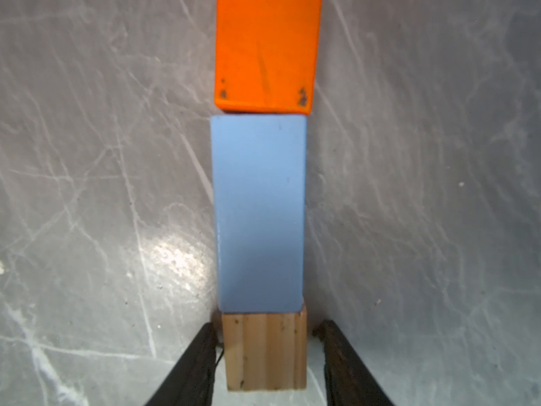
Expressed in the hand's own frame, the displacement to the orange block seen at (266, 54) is 0.1 in left, 3.7 in up and 0.5 in forward.
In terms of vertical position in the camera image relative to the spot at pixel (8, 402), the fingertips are further up.
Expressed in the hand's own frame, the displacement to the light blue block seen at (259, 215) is 0.2 in left, 2.0 in up and 0.1 in forward.
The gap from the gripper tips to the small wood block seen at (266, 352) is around 0.5 in.
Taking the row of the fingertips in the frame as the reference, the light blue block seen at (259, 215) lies above it.
